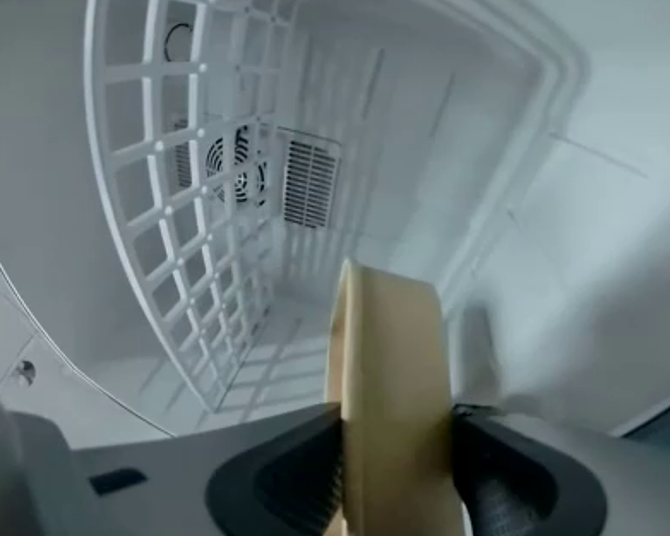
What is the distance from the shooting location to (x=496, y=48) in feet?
0.43

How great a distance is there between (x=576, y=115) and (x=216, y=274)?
0.27 meters

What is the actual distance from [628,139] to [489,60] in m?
0.13

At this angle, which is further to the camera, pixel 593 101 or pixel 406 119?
pixel 406 119

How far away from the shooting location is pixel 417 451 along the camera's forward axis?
87mm

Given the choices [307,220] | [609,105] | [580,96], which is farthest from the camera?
[307,220]

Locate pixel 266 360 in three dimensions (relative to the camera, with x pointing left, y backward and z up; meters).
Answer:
(0.084, -0.303, -0.108)

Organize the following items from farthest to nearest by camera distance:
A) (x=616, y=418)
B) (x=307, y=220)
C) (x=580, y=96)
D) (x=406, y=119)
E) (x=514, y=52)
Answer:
1. (x=307, y=220)
2. (x=406, y=119)
3. (x=514, y=52)
4. (x=580, y=96)
5. (x=616, y=418)

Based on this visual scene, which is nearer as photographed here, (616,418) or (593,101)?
(616,418)

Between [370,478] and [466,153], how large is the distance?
228 mm

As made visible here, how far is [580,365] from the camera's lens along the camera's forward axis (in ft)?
0.22

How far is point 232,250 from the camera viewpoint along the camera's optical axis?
0.22 m

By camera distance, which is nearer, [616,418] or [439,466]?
[616,418]

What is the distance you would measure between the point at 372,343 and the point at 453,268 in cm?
17.8

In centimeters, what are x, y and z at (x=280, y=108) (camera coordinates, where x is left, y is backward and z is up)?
(5.5, -22.1, 14.2)

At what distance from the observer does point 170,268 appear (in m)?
0.15

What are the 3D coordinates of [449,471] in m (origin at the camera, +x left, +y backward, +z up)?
(-0.043, -0.084, -0.087)

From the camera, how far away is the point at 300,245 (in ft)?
1.00

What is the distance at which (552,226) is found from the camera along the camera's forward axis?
4.17 inches

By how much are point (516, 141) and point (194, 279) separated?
1.381ft

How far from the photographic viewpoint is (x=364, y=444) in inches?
3.39

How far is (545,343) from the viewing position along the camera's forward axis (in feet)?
0.29
